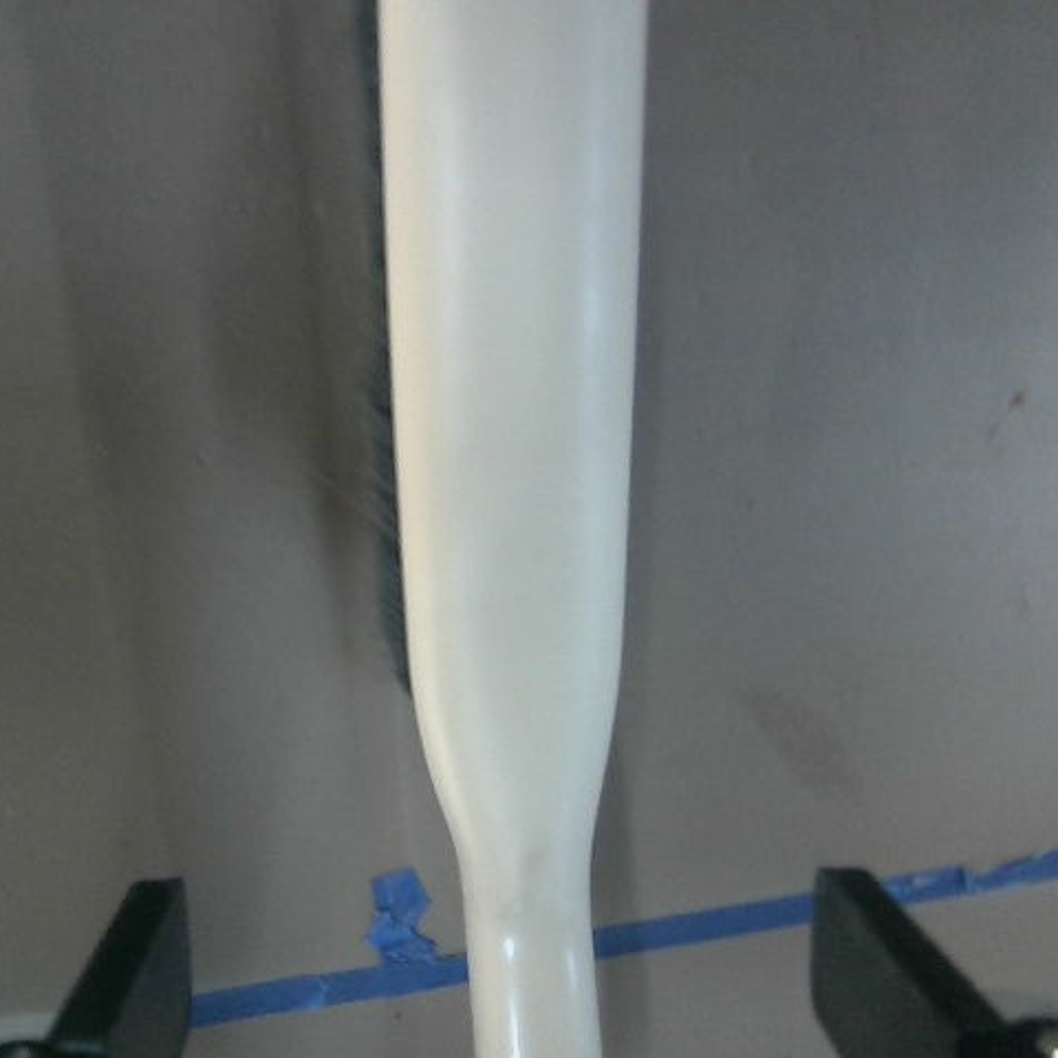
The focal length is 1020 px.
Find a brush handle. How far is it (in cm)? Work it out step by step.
Pixel: (508, 441)
Endpoints: (400, 529), (627, 529)
Size in the image = 627 - 400 = 227 px
Actual size ≈ 3.8 cm
Distance = focal length × actual size / size in the image = 1020 × 3.8 / 227 = 17.1 cm
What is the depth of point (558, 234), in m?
0.150
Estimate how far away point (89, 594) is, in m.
0.213
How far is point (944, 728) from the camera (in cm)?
25.9
